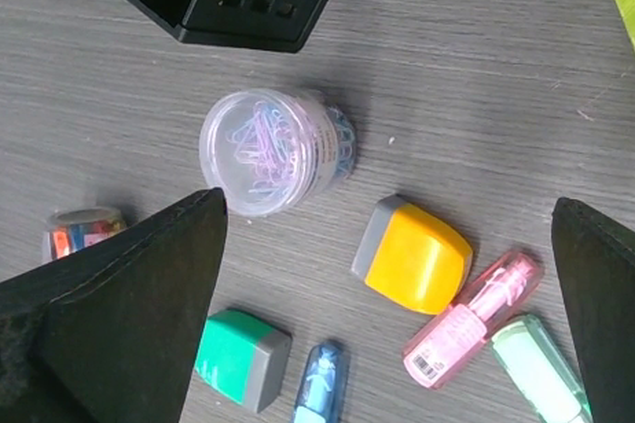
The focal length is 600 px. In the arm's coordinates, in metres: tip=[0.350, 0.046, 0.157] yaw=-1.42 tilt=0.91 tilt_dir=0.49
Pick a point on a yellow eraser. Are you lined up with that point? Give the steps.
Yellow eraser: pixel (411, 263)
Where the gripper would land if it went straight down: (511, 165)
Offset right in the image ~ -0.042 m
Offset up in the image ~ -0.046 m
Image right, in the arm's axes = (cos(yaw), sin(yaw)) = (cos(-1.42), sin(-1.42)) = (0.150, -0.989)
Image up, in the arm's axes = (-sin(yaw), cos(yaw)) = (0.989, 0.150)
Move = offset right * image right + offset up * image up = -0.042 * (0.150, -0.989) + (-0.046) * (0.989, 0.150) = (-0.052, 0.035) m
Target = tip + move = (0.350, 0.046) + (-0.052, 0.035) = (0.298, 0.081) m
Length of the move = sqrt((-0.052)**2 + 0.035**2) = 0.063 m
Lined up (within 0.02 m)? 0.063 >= 0.02, so no
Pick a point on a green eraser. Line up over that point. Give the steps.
Green eraser: pixel (241, 361)
Where the gripper would land if it went straight down: (511, 165)
Offset right in the image ~ -0.145 m
Offset up in the image ~ -0.114 m
Image right, in the arm's axes = (cos(yaw), sin(yaw)) = (cos(-1.42), sin(-1.42)) = (0.150, -0.989)
Image up, in the arm's axes = (-sin(yaw), cos(yaw)) = (0.989, 0.150)
Move = offset right * image right + offset up * image up = -0.145 * (0.150, -0.989) + (-0.114) * (0.989, 0.150) = (-0.134, 0.126) m
Target = tip + move = (0.350, 0.046) + (-0.134, 0.126) = (0.216, 0.172) m
Length of the move = sqrt((-0.134)**2 + 0.126**2) = 0.184 m
Lined up to begin with (within 0.02 m)? 0.184 >= 0.02, so no
